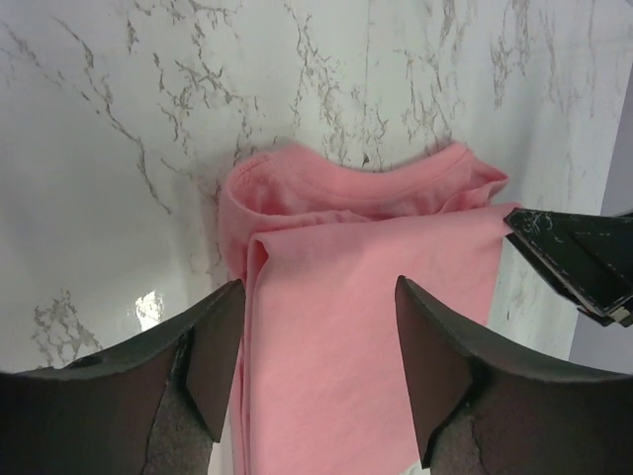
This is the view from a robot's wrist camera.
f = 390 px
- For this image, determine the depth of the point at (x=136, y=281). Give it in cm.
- approx. 15.0 cm
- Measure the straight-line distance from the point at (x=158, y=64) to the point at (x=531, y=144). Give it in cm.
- approx. 33.8 cm
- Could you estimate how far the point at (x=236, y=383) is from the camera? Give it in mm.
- approx. 185 mm
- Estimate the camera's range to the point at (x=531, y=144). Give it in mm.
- approx. 359 mm
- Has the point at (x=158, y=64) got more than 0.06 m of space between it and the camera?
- yes
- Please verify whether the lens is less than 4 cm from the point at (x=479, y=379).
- no
